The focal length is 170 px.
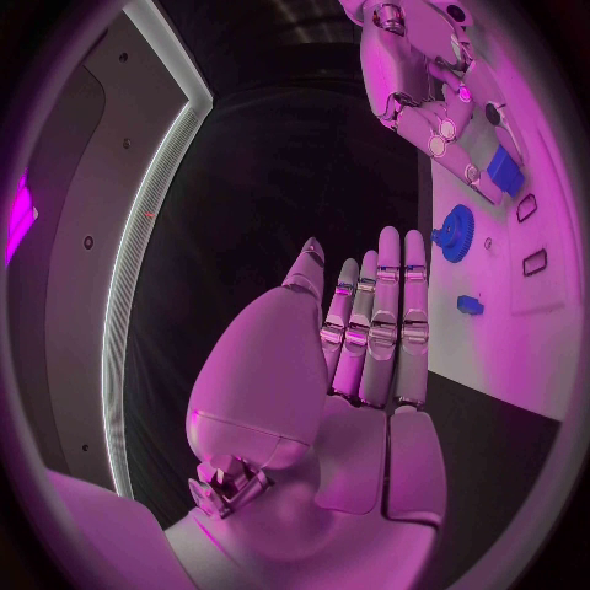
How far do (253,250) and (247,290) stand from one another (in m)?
0.137

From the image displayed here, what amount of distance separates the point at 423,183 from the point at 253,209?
2.105 feet

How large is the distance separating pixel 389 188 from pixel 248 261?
0.628 metres

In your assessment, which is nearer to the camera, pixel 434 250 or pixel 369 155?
pixel 434 250

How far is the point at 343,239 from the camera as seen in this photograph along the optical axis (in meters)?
0.593

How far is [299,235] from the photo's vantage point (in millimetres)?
631

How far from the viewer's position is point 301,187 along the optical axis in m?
0.655

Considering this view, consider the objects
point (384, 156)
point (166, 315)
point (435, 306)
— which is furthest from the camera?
point (166, 315)

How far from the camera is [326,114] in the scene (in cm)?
68.3

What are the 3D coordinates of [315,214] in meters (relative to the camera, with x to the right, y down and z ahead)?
(0.067, -0.257, 0.627)

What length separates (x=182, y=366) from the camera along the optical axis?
0.675m

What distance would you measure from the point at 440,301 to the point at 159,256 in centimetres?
125.8

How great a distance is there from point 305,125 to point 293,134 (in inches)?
3.08

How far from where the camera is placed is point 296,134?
70.1 centimetres

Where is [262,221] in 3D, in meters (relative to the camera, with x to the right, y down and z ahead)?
(-0.152, -0.253, 0.674)

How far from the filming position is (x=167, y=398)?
66.9cm

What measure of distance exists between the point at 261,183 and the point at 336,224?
15.30 inches

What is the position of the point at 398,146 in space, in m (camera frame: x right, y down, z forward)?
(0.473, -0.562, 0.580)

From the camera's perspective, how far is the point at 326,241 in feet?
1.986

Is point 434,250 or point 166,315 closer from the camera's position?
point 434,250

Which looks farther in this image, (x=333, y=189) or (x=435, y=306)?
(x=333, y=189)

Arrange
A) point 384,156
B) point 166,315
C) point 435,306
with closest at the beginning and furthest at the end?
point 435,306, point 384,156, point 166,315

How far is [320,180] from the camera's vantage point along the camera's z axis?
2.103 ft
